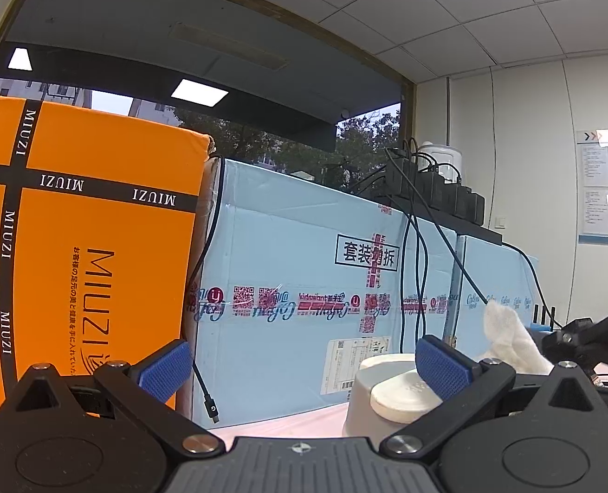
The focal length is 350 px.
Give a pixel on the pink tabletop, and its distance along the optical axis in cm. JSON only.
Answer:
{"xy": [283, 425], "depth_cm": 37.3}

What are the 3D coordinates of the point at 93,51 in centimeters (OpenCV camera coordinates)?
(-208.7, -197.8, 259.8)

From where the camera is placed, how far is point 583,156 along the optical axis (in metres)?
1.819

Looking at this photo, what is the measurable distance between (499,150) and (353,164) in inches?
65.37

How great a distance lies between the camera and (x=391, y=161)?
59.1 centimetres

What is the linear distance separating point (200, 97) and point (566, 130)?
137.55 inches

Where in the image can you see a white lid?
(399, 397)

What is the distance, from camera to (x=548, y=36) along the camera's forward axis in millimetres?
1735

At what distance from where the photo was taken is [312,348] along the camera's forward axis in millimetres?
423

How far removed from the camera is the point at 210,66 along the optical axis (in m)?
3.081

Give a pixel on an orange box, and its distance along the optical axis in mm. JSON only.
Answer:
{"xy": [83, 254], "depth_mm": 239}

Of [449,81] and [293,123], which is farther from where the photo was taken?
[293,123]

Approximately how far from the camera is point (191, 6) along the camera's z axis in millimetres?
2117

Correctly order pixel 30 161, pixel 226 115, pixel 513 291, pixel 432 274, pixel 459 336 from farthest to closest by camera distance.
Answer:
pixel 226 115, pixel 513 291, pixel 459 336, pixel 432 274, pixel 30 161

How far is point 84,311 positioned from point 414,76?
3.488m

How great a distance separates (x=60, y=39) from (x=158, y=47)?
1064 mm

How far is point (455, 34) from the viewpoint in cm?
214.4

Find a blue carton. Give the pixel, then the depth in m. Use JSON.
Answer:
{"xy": [301, 281], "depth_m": 0.408}

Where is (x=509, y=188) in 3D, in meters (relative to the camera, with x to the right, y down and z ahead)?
(1.579, -0.459, 2.321)

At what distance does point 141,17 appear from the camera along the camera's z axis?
218.7 cm

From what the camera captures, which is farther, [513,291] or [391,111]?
[391,111]
